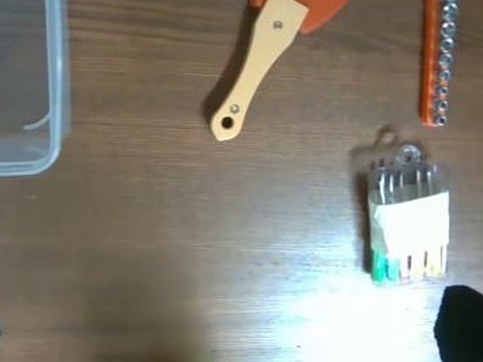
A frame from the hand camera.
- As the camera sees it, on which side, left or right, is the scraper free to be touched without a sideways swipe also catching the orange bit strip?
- left
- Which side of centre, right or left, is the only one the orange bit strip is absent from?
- left
